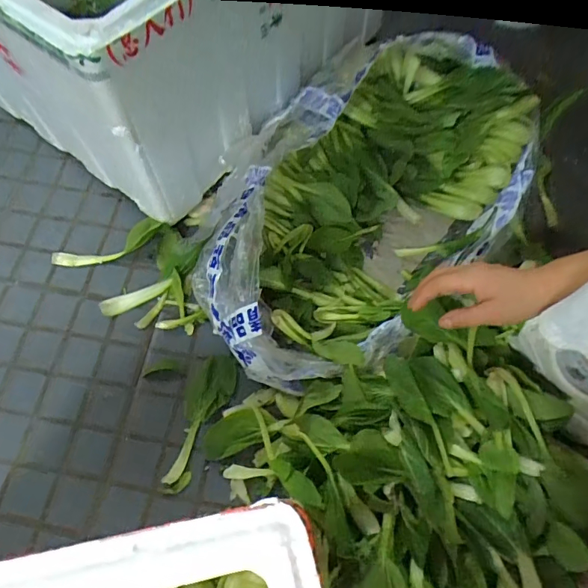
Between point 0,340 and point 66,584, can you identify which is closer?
point 66,584

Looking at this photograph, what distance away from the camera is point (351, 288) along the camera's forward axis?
660mm

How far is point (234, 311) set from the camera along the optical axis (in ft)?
1.674

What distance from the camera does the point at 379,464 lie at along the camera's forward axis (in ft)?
1.579

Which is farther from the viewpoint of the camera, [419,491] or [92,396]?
[92,396]

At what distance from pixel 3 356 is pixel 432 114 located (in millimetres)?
684

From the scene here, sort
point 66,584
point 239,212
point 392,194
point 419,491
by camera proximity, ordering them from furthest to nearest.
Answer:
point 392,194 > point 239,212 > point 419,491 > point 66,584

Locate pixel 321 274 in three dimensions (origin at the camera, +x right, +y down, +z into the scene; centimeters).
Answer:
(4.0, -2.9, 65.6)

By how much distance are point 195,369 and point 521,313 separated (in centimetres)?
41.4

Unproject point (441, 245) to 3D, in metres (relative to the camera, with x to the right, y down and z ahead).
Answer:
(0.215, -0.070, 0.653)

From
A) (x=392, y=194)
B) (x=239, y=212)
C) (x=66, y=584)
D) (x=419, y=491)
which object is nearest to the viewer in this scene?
(x=66, y=584)

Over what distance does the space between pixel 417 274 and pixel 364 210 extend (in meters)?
0.121

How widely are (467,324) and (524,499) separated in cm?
18.9

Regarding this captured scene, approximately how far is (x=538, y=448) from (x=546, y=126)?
425mm

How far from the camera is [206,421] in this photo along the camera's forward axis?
1.955 ft

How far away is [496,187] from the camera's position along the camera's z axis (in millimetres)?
643

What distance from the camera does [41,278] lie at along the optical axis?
670 millimetres

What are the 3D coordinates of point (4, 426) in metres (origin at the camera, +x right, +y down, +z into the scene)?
(-0.384, 0.175, 0.594)

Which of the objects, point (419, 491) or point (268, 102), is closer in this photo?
point (419, 491)

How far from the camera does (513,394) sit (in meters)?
0.504

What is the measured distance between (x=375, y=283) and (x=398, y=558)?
1.132 ft

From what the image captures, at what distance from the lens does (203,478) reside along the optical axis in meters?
0.570

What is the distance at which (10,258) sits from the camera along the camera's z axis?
0.680 m
